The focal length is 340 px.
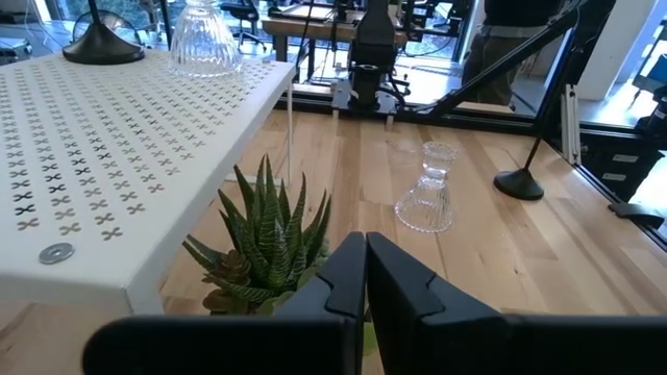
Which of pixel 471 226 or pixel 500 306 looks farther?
pixel 471 226

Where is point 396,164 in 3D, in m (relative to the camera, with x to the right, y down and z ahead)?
(0.103, -0.047, 0.577)

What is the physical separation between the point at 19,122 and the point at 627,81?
5.031 m

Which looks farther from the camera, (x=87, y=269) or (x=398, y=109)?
(x=398, y=109)

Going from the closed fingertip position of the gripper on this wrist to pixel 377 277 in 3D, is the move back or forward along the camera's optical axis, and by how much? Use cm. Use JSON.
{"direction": "back", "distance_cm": 2.5}

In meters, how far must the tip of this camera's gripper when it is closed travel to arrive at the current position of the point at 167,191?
0.108

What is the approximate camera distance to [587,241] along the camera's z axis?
43.1 centimetres

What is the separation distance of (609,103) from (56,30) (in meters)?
5.758

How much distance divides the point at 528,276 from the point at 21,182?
1.418ft

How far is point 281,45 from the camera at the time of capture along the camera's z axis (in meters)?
1.983

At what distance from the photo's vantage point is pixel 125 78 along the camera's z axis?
0.985ft

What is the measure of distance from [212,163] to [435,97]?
0.696m

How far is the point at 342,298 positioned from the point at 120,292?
0.093 m

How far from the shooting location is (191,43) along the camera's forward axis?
31.5cm

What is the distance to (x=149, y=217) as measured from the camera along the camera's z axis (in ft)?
0.479

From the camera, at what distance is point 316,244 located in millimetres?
238

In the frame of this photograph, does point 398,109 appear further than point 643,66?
No

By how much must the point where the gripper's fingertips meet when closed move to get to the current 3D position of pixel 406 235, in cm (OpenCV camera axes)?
(7.8, 3.6, 30.8)

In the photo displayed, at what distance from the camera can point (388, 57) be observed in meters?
0.623

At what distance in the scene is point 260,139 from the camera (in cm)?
62.1

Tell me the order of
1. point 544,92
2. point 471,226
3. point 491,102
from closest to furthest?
point 471,226
point 544,92
point 491,102

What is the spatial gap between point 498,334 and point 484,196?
51.5 cm

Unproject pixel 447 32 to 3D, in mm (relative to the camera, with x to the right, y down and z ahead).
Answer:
(788, -1121, 2370)

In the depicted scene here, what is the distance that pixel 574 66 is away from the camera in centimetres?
63.2

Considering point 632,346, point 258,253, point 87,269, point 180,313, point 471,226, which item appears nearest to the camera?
point 632,346

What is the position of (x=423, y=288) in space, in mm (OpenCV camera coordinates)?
(18, 19, 68)

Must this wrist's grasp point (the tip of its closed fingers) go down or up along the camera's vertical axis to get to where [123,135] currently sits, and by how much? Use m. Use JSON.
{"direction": "up", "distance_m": 0.054}
